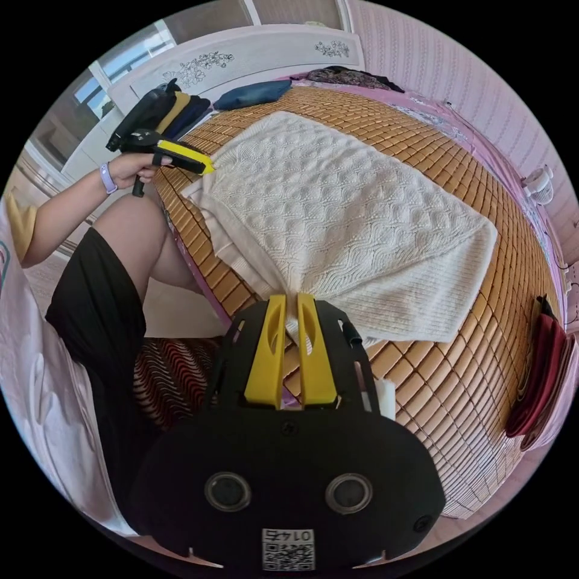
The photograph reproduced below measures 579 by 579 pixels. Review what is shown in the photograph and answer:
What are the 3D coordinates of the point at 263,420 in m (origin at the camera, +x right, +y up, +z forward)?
(-0.009, -0.041, 0.046)

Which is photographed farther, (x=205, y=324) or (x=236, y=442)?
(x=205, y=324)

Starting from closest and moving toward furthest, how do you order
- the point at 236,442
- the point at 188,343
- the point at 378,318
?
1. the point at 236,442
2. the point at 378,318
3. the point at 188,343

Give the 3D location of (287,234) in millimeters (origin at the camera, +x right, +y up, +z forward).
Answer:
(-2, 76, 207)

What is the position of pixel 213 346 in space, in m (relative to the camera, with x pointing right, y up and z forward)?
(-0.298, -0.202, 0.603)

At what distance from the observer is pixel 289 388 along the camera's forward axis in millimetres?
176

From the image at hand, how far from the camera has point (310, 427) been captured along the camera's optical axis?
0.144ft

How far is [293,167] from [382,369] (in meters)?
0.32

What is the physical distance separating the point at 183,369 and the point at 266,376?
0.45 m

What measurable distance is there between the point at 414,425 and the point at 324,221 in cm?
28.6

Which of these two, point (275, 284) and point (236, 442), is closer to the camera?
point (236, 442)

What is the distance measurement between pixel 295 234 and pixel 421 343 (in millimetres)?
206

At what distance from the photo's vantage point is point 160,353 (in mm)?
359

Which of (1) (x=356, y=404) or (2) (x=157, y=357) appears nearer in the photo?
(1) (x=356, y=404)

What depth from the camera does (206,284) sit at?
0.23 metres

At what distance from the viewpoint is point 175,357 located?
1.279 ft

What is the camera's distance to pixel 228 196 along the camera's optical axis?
0.25 meters

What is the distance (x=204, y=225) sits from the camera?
9.93 inches

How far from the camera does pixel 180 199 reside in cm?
28.9

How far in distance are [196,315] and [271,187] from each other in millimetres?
863

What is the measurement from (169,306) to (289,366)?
107.8 cm

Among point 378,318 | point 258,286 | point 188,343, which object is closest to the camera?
point 378,318

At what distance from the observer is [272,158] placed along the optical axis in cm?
25.5
